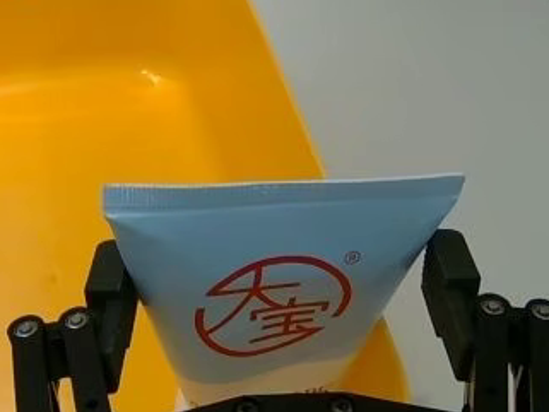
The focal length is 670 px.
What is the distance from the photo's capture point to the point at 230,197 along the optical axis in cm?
14.7

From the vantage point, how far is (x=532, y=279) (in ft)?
1.15

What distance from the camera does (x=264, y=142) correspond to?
11.32 inches

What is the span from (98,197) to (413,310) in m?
0.17

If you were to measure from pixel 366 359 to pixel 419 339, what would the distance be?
0.12 m

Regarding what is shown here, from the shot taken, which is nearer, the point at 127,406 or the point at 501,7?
the point at 127,406

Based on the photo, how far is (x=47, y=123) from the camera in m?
0.38

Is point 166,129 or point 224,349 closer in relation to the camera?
point 224,349

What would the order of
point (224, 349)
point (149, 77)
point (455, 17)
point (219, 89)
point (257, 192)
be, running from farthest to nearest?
point (455, 17) > point (149, 77) > point (219, 89) > point (224, 349) > point (257, 192)

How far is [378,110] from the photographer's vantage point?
0.41m

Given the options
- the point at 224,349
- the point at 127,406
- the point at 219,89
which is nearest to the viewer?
the point at 224,349

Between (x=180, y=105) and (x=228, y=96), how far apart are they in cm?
7.1

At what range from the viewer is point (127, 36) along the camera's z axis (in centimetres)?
39.3

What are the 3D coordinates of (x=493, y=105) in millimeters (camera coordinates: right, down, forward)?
(139, -65, 429)

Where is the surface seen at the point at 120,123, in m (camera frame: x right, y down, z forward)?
(-0.089, -0.047, 0.384)

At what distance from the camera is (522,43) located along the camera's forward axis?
0.47m

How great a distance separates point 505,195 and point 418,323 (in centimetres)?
10.4

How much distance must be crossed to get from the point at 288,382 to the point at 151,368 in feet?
0.40

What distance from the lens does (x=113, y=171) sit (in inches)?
14.26

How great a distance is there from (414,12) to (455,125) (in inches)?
4.34

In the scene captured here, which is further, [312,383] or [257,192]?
[312,383]

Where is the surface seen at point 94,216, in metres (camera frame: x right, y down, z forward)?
(-0.092, 0.005, 0.343)

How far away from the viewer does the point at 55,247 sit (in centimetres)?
32.9
